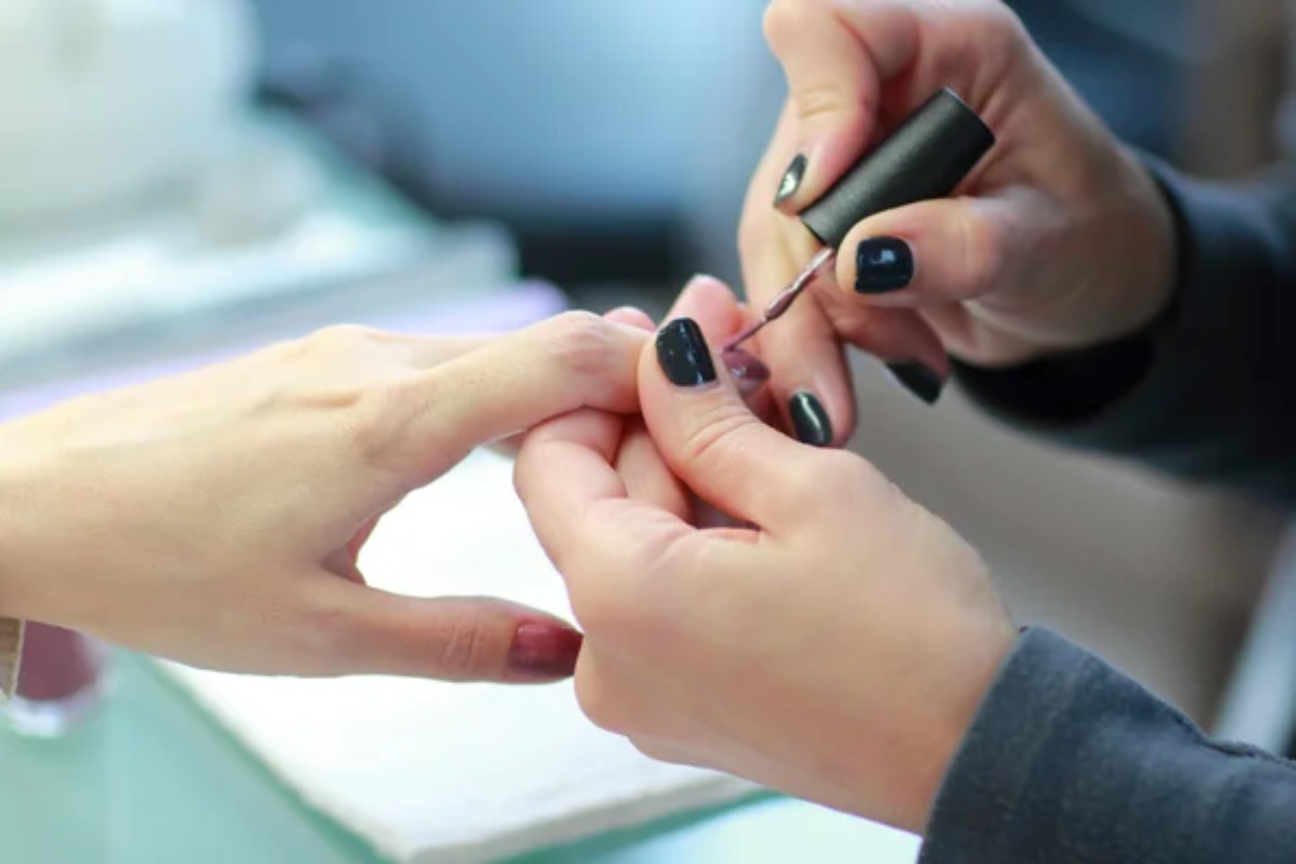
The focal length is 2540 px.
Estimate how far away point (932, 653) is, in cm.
43.0
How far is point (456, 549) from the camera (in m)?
0.591
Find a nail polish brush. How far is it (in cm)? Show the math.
Location: (888, 184)
Edges: (724, 346), (970, 109)
Apparent span = √((970 − 724)² + (346 − 109)²) = 342 px
Real span ≈ 7.0 cm
Distance = focal length × real span ÷ apparent span = 2540 × 7.0 ÷ 342 = 52.0 cm
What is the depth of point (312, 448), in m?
0.501
